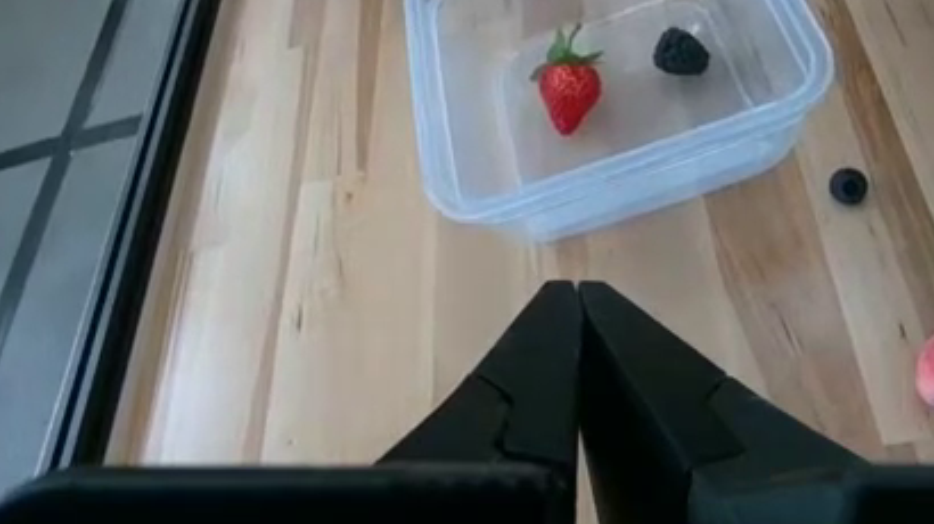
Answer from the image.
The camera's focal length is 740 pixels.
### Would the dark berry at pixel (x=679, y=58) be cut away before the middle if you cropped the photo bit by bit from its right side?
yes

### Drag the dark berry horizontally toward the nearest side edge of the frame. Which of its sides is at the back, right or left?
left

